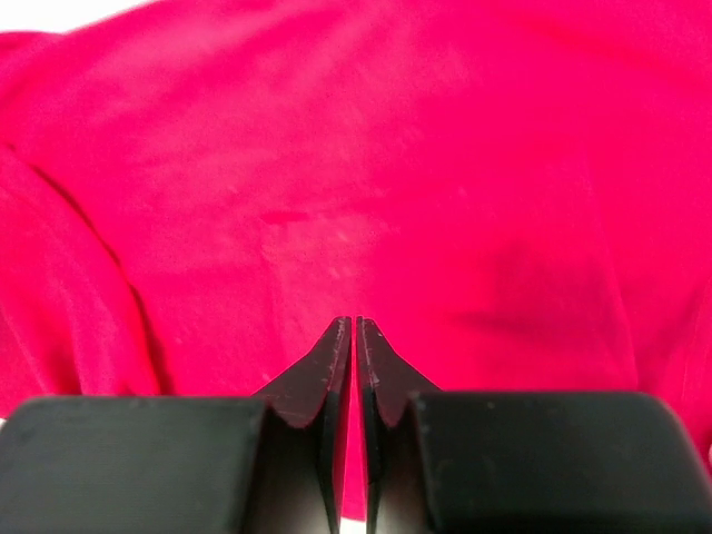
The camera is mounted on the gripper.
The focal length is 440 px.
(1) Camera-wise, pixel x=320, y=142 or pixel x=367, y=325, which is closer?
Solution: pixel x=367, y=325
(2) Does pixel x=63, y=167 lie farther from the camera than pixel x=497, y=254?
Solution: Yes
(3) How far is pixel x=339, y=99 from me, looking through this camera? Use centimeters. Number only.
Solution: 23.1
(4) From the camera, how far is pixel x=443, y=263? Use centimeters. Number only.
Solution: 23.1
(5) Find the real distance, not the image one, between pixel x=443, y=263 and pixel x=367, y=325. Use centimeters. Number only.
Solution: 11.1
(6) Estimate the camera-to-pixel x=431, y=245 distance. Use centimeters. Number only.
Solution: 23.1
